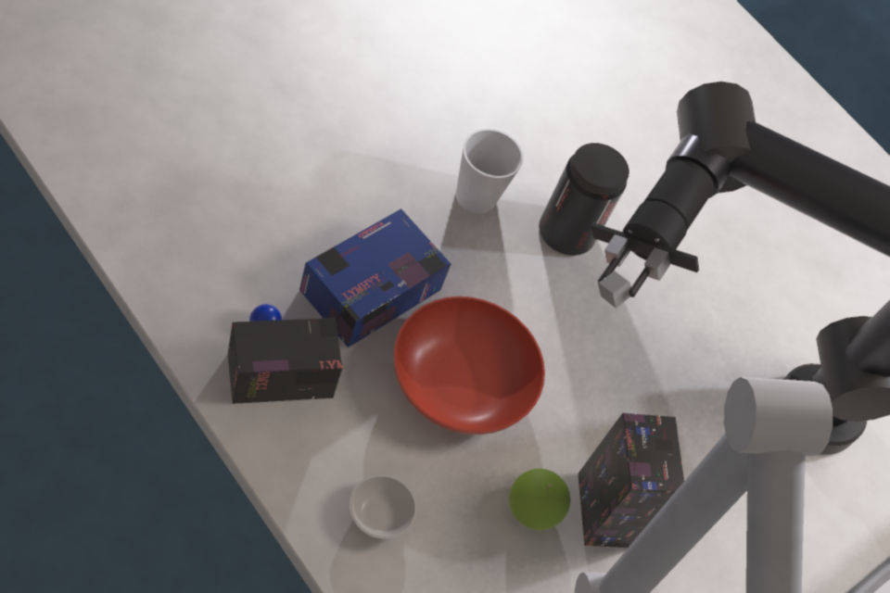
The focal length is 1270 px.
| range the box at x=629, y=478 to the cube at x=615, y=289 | 0.21 m |
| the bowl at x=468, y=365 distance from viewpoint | 1.59 m |
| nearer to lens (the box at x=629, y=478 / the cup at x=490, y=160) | The box |
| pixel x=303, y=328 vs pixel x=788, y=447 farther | Pixel x=303, y=328 |
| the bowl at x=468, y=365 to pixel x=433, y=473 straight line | 0.16 m |
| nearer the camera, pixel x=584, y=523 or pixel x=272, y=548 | Pixel x=584, y=523 |
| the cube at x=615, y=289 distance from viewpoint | 1.40 m |
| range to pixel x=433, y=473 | 1.51 m |
